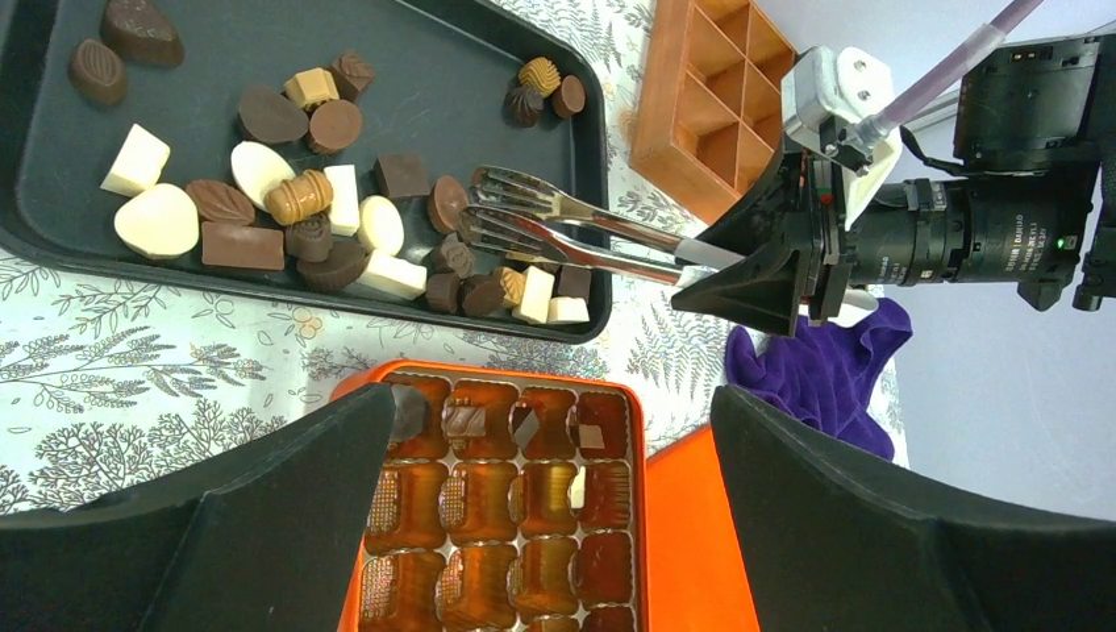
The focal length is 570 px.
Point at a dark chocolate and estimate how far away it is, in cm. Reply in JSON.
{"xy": [99, 75], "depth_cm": 25.7}
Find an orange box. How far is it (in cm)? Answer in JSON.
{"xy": [466, 606], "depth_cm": 30.8}
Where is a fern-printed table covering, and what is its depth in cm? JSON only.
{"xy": [157, 374], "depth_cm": 25.8}
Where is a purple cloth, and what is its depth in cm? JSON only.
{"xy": [811, 375], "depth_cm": 57.1}
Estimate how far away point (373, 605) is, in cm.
28.6
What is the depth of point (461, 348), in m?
0.360
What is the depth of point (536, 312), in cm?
38.1
